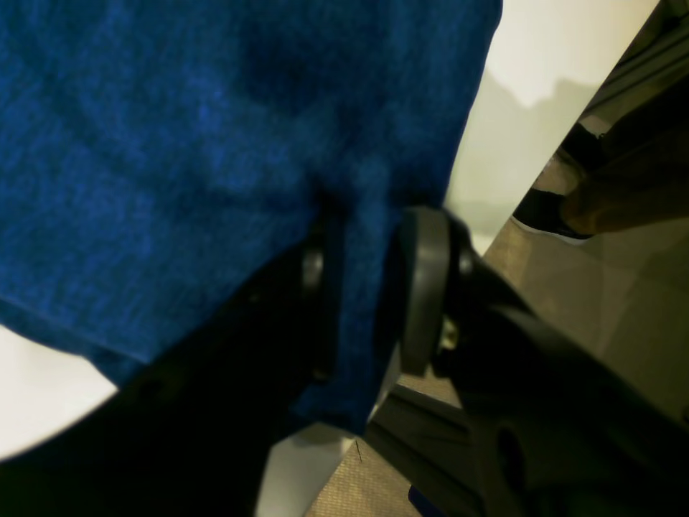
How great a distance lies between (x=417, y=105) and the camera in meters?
0.145

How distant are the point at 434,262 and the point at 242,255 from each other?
7.0cm

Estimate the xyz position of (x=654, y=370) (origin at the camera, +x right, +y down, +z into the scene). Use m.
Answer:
(1.035, 0.375, 1.184)

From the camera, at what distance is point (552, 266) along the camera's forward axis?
1111 millimetres

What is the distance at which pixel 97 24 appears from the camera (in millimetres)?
123

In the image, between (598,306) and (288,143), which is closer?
(288,143)

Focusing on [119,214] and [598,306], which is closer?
[119,214]

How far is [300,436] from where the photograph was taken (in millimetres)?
134

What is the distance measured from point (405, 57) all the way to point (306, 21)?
3.7 centimetres

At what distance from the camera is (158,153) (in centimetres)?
12.5

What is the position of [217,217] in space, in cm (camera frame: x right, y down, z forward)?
(-4.0, -1.3, 13.0)

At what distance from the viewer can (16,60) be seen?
0.119 metres

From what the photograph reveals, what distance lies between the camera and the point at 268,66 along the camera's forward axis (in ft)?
0.436

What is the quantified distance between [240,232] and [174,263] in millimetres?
22

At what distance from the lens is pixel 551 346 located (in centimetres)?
6.2

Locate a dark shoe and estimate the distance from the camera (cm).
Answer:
(552, 216), 107.0 cm

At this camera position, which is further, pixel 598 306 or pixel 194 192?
pixel 598 306

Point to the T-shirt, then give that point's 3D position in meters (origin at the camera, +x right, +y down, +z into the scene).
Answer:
(136, 144), at (-0.061, -0.034, 0.124)

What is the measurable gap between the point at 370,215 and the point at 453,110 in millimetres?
53
